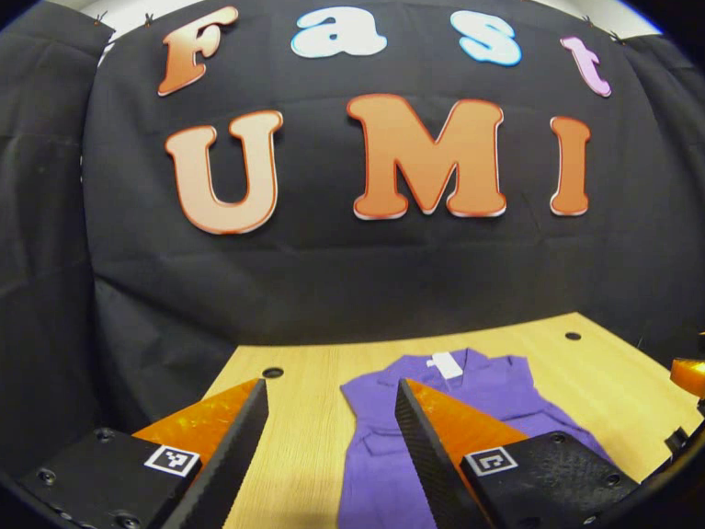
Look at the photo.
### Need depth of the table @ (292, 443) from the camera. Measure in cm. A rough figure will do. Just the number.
45

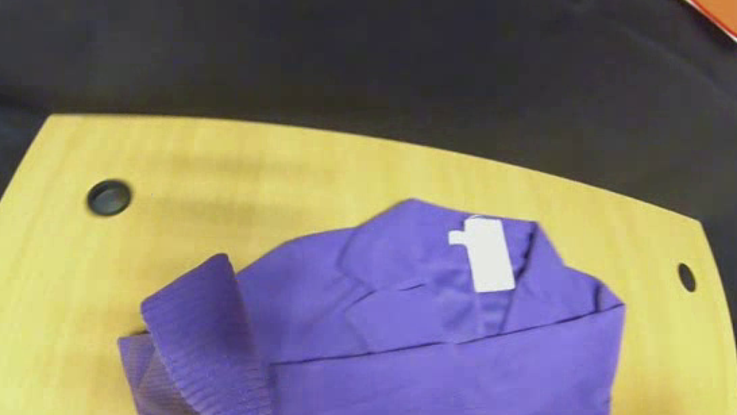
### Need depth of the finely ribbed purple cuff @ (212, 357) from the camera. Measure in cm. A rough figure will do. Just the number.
13

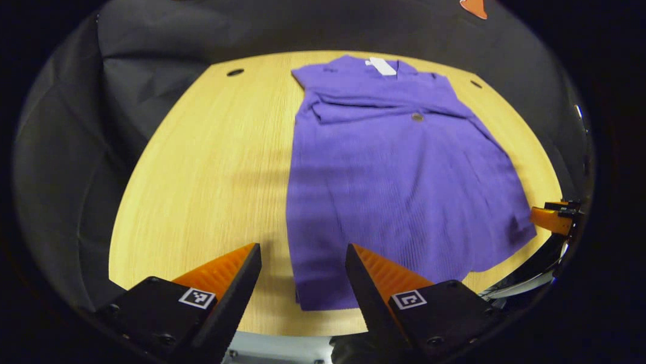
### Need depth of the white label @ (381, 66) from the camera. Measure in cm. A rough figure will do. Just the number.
46

